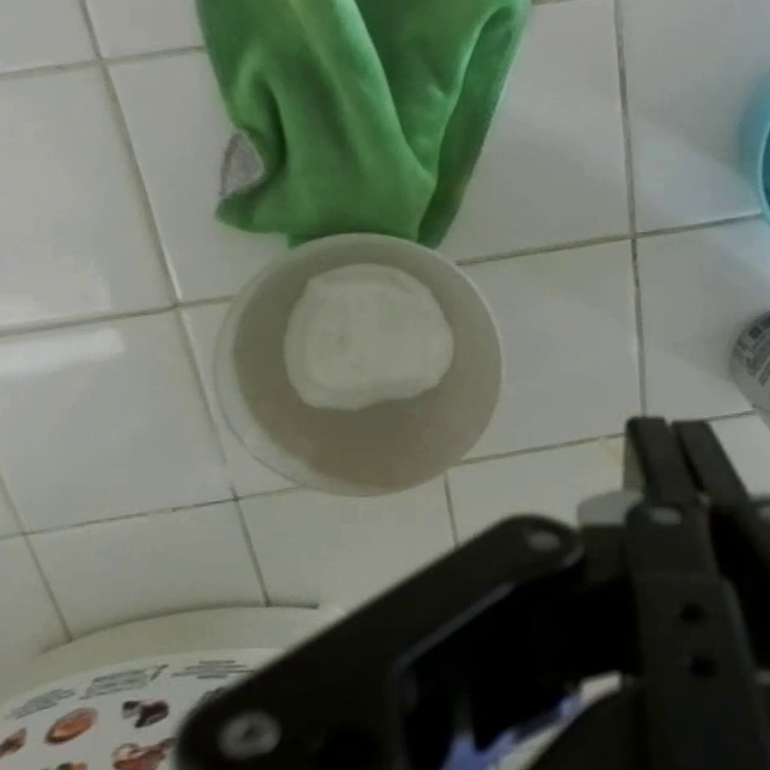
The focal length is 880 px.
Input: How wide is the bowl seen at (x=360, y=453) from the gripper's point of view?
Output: About 127 mm.
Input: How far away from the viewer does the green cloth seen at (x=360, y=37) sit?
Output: About 351 mm.
